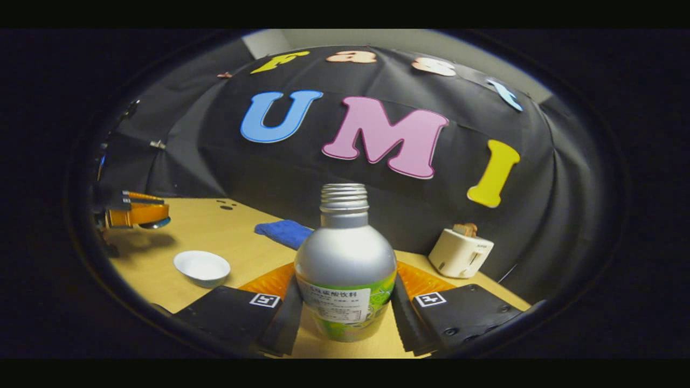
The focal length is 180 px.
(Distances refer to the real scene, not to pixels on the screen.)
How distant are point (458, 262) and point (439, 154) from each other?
38.6cm

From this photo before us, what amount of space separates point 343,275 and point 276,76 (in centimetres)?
76.5

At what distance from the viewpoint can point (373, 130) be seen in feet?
1.647

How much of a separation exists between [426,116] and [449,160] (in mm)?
187

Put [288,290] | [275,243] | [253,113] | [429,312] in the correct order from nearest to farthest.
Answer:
[429,312] < [288,290] < [275,243] < [253,113]

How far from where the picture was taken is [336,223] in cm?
9.1

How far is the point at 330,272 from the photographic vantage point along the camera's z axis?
0.258 ft

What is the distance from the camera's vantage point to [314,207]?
23.66 inches

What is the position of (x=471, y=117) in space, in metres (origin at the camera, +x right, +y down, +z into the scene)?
(0.457, -0.337, 0.426)

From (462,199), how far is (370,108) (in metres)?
0.474

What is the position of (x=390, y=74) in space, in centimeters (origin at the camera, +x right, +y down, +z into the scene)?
(16.0, -51.9, 44.7)

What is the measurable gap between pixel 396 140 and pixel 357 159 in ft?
0.480

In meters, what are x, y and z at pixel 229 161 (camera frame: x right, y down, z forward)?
(-0.463, -0.170, 0.550)

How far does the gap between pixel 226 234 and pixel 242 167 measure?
1.147ft

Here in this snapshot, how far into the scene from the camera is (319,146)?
1.778 feet

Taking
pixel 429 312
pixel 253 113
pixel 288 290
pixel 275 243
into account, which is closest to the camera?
pixel 429 312

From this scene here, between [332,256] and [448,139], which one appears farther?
[448,139]

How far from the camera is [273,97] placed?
494 millimetres

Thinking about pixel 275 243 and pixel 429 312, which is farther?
pixel 275 243

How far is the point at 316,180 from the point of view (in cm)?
57.5

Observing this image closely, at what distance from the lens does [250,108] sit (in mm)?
485

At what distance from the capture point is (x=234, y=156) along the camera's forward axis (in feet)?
1.796

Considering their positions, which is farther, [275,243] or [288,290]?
[275,243]
